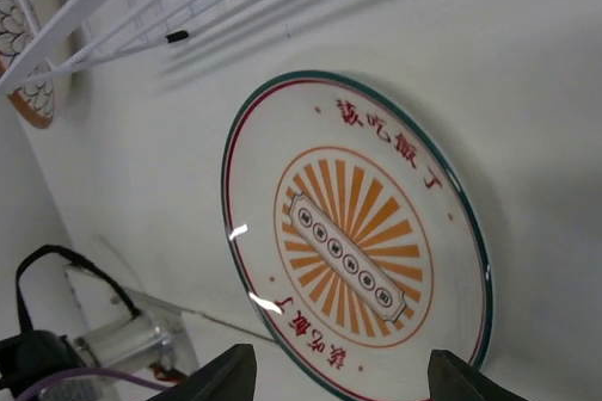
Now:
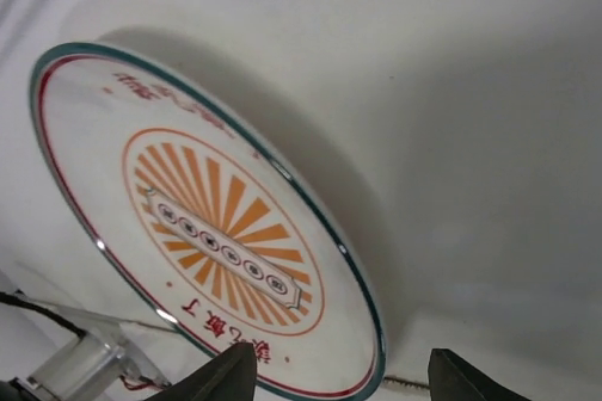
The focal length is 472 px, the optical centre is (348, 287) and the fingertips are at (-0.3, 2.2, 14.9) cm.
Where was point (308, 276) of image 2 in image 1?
[420, 294]
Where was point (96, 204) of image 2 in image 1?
[242, 197]
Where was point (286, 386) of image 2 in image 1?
[352, 392]
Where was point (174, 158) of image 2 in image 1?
[341, 173]
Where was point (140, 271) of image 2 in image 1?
[251, 262]
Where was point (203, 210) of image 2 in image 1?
[344, 221]
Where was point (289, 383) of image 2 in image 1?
[356, 390]
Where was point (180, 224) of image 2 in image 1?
[313, 229]
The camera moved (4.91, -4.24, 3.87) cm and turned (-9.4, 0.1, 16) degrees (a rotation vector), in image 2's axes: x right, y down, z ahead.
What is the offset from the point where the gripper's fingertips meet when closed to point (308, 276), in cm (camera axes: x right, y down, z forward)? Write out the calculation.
Same point in image 1: (420, 294)
Lens distortion: small
Without the rotation = (420, 294) rotated by (9.4, -0.1, -16) degrees = (408, 197)
Shift in x = 408 - 308 = 100 px
Pixels from centre = 408 - 348 = 60 px
Depth = (focal length · move right - pixels from centre · move ahead) / shift = (472 · 4.91 - 60 · 3.87) / 100 = (2317.52 - 232.2) / 100 = 2085.32 / 100 = 20.9 cm
Right of the camera = (x - centre x) · depth / focal length = (308 - 348) · 20.9 / 472 = -1.8 cm
Down from the camera = (y - centre y) · depth / focal length = (276 - 287) · 20.9 / 472 = -0.5 cm
Offset = (right, down, depth) - fingertips = (-1.8, -0.5, 20.9) - (-0.3, 2.2, 14.9) = (-1.5, -2.7, 6.0) cm
Between the fingers? no
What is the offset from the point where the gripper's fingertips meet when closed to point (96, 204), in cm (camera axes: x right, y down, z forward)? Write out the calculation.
Same point in image 1: (242, 197)
Lens distortion: small
Without the rotation = (242, 197) rotated by (9.4, -0.1, -16) degrees = (204, 149)
Shift in x = 204 - 96 = 108 px
Pixels from centre = 204 - 348 = -144 px
Depth = (focal length · move right - pixels from centre · move ahead) / shift = (472 · 4.91 - (-144) · 3.87) / 108 = (2317.52 - (-557.28)) / 108 = 2874.8 / 108 = 26.6 cm
Right of the camera ≈ -14.3 cm
Down from the camera ≈ -4.8 cm
Offset = (right, down, depth) - fingertips = (-14.3, -4.8, 26.6) - (-0.3, 2.2, 14.9) = (-14.0, -7.0, 11.7) cm
Between the fingers? no
